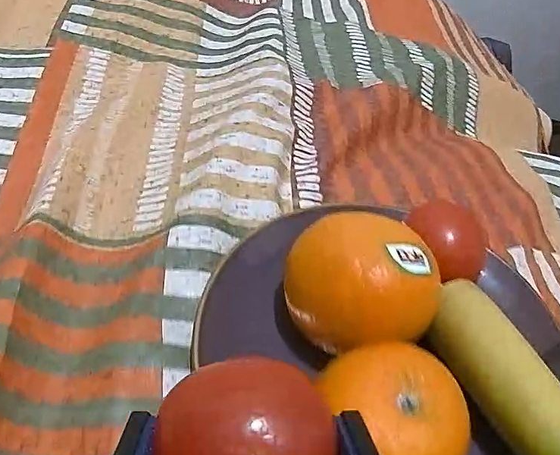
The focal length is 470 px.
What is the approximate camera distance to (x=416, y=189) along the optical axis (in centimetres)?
29.4

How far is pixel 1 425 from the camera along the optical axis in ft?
0.454

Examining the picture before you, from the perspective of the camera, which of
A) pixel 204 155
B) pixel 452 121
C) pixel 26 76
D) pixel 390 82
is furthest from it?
pixel 452 121

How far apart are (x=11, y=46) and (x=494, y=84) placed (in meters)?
0.480

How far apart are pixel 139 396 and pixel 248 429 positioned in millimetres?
92

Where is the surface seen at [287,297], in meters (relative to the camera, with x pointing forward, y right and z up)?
(0.189, 0.003, -0.028)

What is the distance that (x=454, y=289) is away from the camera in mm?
203

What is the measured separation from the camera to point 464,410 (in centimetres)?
14.6

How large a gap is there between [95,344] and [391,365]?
11.9cm

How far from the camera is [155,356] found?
6.99 inches

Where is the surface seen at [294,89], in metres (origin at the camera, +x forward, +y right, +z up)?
(0.332, 0.011, 0.102)

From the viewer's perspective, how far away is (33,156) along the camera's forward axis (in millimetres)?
254

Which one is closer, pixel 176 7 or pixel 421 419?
pixel 421 419

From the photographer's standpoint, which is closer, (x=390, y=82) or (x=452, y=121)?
(x=390, y=82)

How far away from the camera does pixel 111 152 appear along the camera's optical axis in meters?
0.267

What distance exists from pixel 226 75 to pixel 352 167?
0.126 m

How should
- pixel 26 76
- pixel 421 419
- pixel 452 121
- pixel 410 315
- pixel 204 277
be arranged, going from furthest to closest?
pixel 452 121 → pixel 26 76 → pixel 204 277 → pixel 410 315 → pixel 421 419

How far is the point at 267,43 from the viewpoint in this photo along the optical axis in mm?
370

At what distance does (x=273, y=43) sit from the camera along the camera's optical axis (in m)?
0.372

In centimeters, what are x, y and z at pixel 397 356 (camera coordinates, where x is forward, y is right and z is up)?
(15.1, 4.1, -4.3)

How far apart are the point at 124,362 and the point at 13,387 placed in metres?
0.047

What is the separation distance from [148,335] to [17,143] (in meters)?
0.165

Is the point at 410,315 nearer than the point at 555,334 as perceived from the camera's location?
Yes
